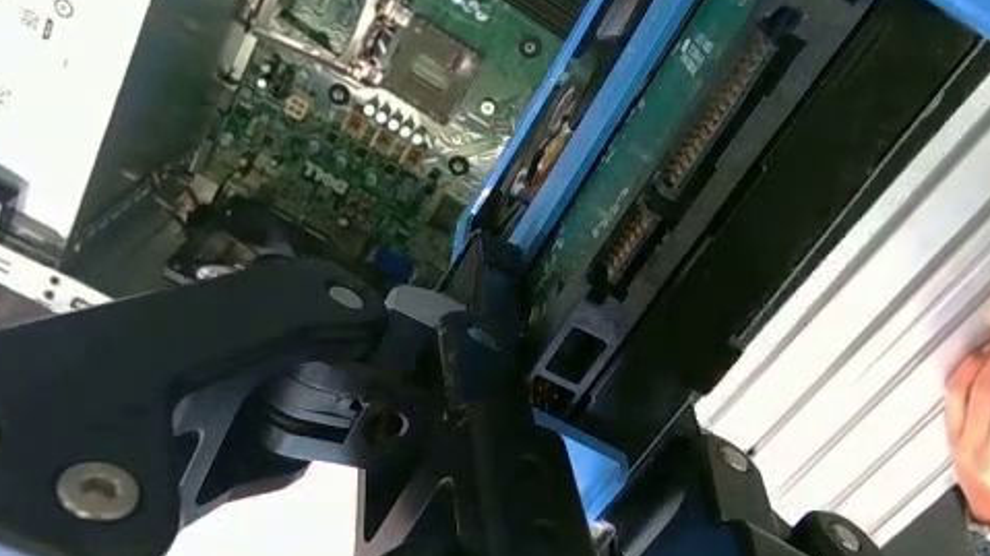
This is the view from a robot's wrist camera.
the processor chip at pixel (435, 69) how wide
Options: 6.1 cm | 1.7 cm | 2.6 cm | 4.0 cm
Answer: 4.0 cm
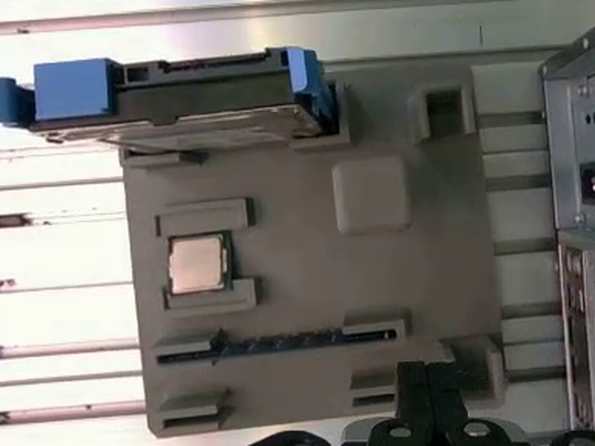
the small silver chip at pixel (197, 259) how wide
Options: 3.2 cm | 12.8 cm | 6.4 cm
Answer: 3.2 cm
